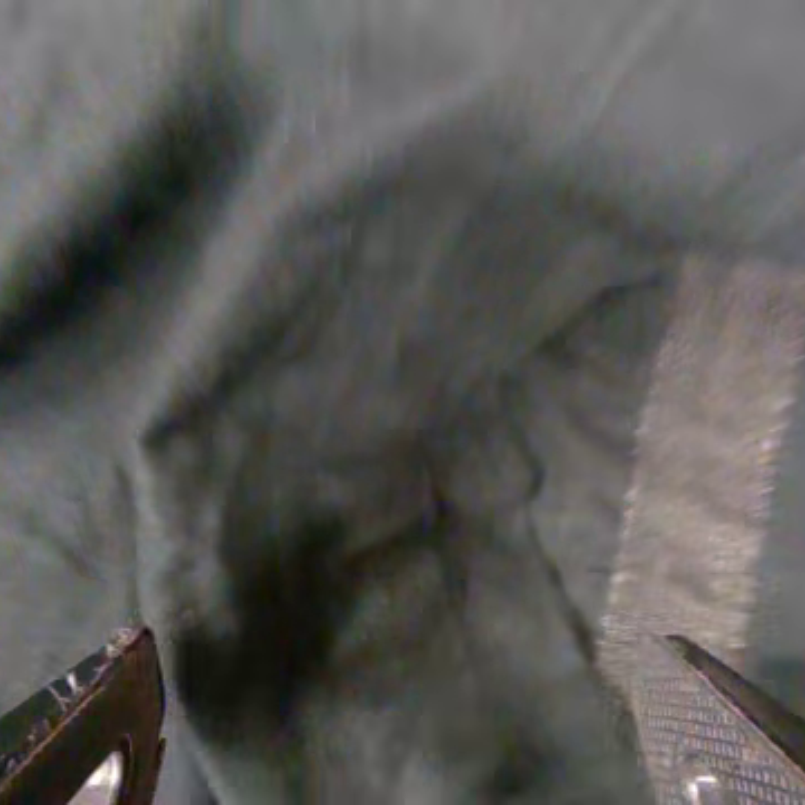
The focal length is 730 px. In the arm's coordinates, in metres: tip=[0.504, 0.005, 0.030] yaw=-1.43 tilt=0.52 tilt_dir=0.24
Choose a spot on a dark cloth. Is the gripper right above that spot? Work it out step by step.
Dark cloth: pixel (191, 276)
Spot straight below the gripper: (427, 608)
Gap right in the picture ≈ -0.048 m
Gap up in the picture ≈ 0.062 m
Picture right, in the arm's axes = (cos(yaw), sin(yaw)) = (cos(-1.43), sin(-1.43)) = (0.140, -0.990)
Picture up, in the arm's axes = (-sin(yaw), cos(yaw)) = (0.990, 0.140)
Move = gap right × picture right + gap up × picture up = -0.048 × (0.140, -0.990) + 0.062 × (0.990, 0.140) = (0.055, 0.056) m
Target = tip + move = (0.504, 0.005) + (0.055, 0.056) = (0.559, 0.061) m
Distance to move = √(0.055² + 0.056²) = 0.078 m
Lined up (within 0.02 m)? 0.078 ≥ 0.02, so no
